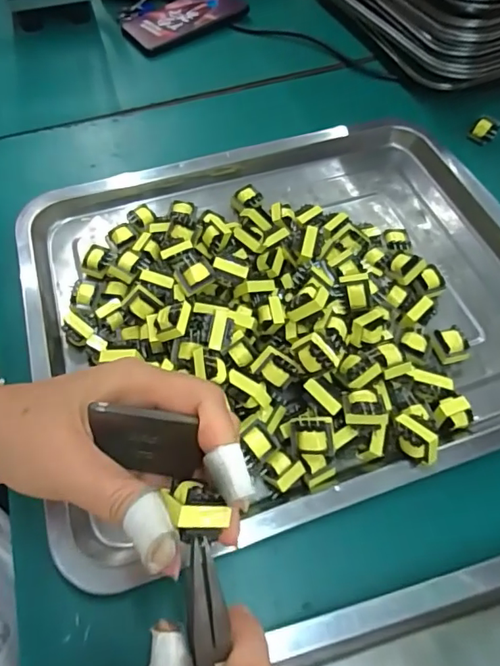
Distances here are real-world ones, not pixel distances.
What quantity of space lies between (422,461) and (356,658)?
4.13 inches

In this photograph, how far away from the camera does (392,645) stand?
30.5 centimetres

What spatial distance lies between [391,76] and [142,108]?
11.21 inches

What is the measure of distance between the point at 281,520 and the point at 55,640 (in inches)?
5.32

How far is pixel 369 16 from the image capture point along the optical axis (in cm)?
52.4

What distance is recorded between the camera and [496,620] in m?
0.316

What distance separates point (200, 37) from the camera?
550mm

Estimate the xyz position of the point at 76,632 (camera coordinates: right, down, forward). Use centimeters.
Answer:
(-9.5, 15.3, 29.3)

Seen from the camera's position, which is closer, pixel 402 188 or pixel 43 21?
pixel 402 188

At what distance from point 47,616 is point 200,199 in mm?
315

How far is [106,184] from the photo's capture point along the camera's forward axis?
40.5 cm

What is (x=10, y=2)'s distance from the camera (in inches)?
19.88

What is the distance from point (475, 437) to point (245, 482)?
0.192m

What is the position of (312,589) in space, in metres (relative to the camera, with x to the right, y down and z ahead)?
(0.032, 0.138, 0.323)

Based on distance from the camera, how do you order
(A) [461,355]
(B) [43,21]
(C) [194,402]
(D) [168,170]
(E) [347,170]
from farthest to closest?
(B) [43,21], (E) [347,170], (D) [168,170], (A) [461,355], (C) [194,402]

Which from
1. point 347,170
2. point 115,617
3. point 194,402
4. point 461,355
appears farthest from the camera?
point 347,170

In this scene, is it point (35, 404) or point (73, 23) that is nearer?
point (35, 404)

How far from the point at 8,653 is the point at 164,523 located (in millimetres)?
216

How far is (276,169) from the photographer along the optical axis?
1.473 ft

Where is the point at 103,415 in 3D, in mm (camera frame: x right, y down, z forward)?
(-63, 32, 216)

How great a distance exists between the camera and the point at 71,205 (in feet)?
1.305

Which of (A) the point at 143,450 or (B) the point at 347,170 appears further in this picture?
(B) the point at 347,170

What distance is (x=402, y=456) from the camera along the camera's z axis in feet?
1.088
